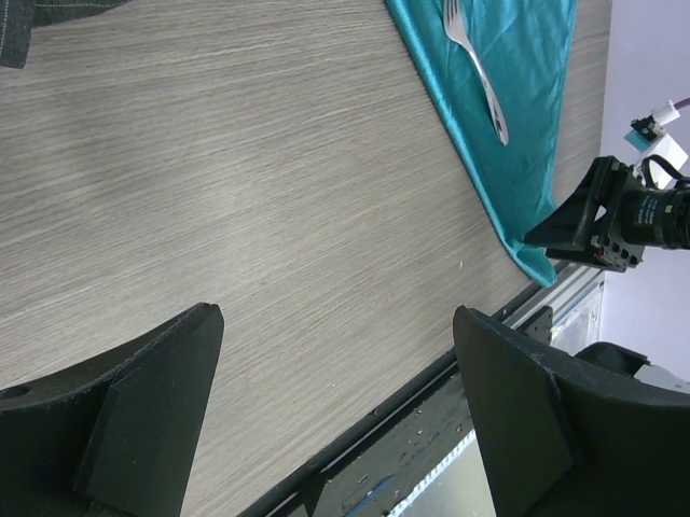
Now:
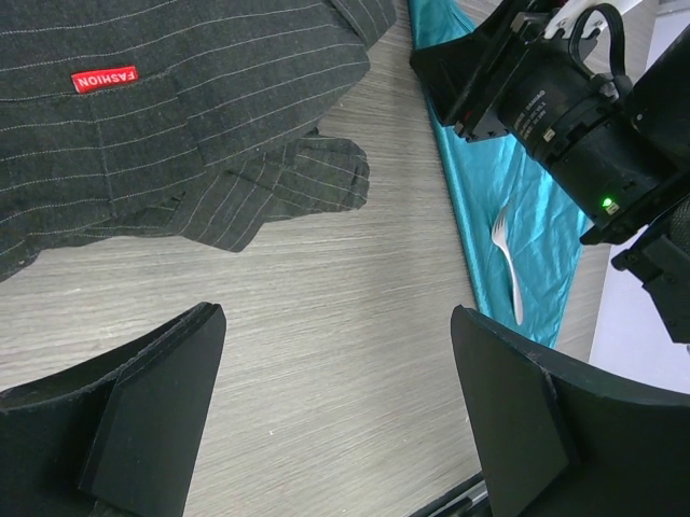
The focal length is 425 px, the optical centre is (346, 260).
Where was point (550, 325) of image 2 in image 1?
[545, 141]
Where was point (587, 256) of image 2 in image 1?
[579, 49]
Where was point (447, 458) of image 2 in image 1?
[447, 310]
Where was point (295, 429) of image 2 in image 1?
[239, 308]
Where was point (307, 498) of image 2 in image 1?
[283, 380]
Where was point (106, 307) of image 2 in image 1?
out of view
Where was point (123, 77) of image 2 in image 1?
out of view
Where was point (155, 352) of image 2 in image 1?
on the gripper
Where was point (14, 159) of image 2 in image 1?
out of view
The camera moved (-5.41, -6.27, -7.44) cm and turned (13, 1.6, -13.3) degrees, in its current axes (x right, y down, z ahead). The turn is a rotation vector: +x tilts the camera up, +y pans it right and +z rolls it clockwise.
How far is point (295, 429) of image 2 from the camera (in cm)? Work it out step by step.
Match in image 1: (239, 308)
Lens distortion: small
Corrected for the turn = (239, 308) rotated by (-13, -1.6, 13.3) degrees = (201, 380)
Parallax in x = 201 - 295 = -94 px
Pixels from centre = 201 - 346 = -145 px
Depth = (focal length · move right - pixels from centre · move ahead) / parallax = (425 · (-5.41) - (-145) · (-7.44)) / (-94) = (-2299.25 - 1078.8) / (-94) = -3378.05 / (-94) = 35.9 cm
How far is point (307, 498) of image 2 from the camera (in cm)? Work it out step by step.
Match in image 1: (283, 380)
Lens distortion: small
Corrected for the turn = (283, 380) rotated by (-13, -1.6, 13.3) degrees = (224, 472)
Parallax in x = 224 - 307 = -83 px
Pixels from centre = 224 - 346 = -122 px
Depth = (focal length · move right - pixels from centre · move ahead) / parallax = (425 · (-5.41) - (-122) · (-7.44)) / (-83) = (-2299.25 - 907.68) / (-83) = -3206.93 / (-83) = 38.6 cm
